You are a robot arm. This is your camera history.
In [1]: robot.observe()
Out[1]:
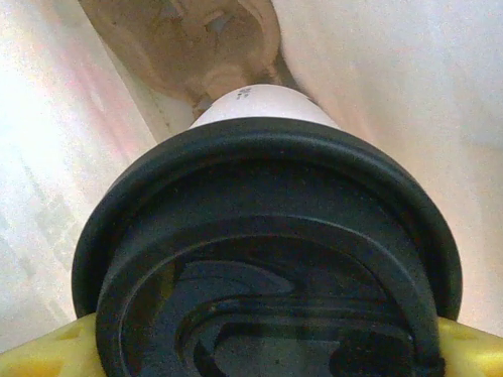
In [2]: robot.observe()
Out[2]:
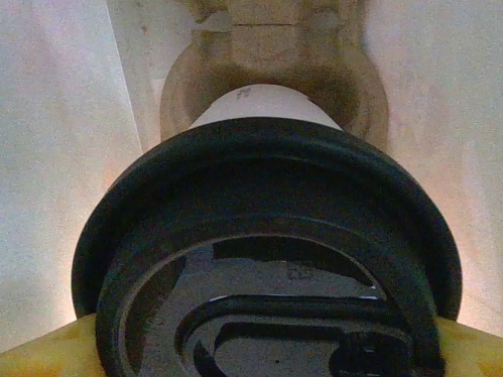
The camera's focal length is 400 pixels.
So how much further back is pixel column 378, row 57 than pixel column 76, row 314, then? Approximately 0.120 meters.
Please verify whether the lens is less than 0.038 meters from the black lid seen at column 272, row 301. Nope.
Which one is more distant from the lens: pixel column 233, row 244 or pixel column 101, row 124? I'd go with pixel column 101, row 124.
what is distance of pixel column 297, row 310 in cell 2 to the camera 0.074 meters.
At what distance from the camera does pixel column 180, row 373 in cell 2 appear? About 0.082 meters.
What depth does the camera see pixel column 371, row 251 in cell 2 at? The depth is 0.067 meters.
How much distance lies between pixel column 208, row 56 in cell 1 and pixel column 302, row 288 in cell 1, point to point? My estimate is 0.253 meters.
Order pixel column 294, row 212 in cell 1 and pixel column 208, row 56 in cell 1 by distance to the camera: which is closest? Pixel column 294, row 212 in cell 1 is closer to the camera.
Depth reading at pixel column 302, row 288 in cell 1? Looks like 0.072 meters.
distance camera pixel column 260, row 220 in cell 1 The camera is 0.064 meters from pixel column 260, row 220 in cell 1.
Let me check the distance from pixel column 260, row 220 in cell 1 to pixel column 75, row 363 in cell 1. 0.043 meters
